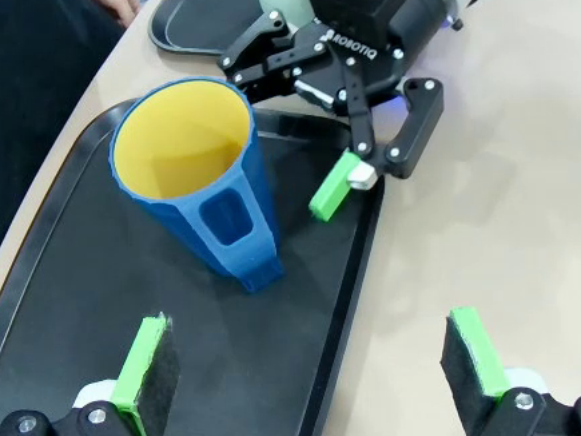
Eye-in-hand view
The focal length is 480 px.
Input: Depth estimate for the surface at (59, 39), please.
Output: The camera is 45.0 cm from the surface at (59, 39).
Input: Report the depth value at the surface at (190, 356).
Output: It's roughly 30.3 cm from the lens.
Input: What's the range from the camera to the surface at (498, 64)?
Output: 37.5 cm or so.
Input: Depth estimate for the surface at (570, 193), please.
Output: The surface at (570, 193) sits about 31.1 cm away.
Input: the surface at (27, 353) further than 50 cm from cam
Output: No
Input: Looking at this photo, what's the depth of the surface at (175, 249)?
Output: 34.1 cm from the camera.
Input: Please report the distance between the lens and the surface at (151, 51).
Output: 45.5 cm, roughly.
